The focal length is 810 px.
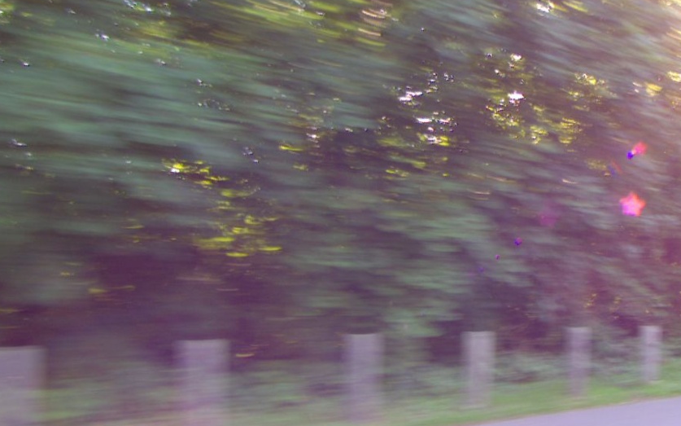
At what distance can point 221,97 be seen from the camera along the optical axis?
738 centimetres

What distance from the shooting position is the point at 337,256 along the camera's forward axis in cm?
930

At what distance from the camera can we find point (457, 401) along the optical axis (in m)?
8.91

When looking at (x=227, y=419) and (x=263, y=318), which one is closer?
(x=227, y=419)

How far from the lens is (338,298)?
10.0 metres

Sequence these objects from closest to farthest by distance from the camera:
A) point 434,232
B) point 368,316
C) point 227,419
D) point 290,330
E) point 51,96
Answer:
point 51,96 → point 227,419 → point 434,232 → point 290,330 → point 368,316

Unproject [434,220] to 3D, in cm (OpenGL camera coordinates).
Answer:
(100, -8, -842)

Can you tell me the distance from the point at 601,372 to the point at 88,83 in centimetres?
799

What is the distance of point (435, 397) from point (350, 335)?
4.71 ft

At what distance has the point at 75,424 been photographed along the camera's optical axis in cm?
733

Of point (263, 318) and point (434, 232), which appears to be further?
point (263, 318)

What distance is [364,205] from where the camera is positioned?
908 centimetres

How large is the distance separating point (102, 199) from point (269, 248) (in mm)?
2987

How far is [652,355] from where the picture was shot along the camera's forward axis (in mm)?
10573

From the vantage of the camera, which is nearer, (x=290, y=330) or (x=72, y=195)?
(x=72, y=195)

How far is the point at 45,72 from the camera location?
610 cm

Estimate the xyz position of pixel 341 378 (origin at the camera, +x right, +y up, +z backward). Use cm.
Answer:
(2, -173, -871)

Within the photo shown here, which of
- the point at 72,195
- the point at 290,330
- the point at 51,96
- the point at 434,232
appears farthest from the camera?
the point at 290,330

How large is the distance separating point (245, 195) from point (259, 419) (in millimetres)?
2116

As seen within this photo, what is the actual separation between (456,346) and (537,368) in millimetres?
1204

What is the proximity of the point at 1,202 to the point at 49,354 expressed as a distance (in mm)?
2628

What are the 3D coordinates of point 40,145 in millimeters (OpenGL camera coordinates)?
(-1951, 412, -5651)

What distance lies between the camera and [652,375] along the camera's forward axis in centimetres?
1055
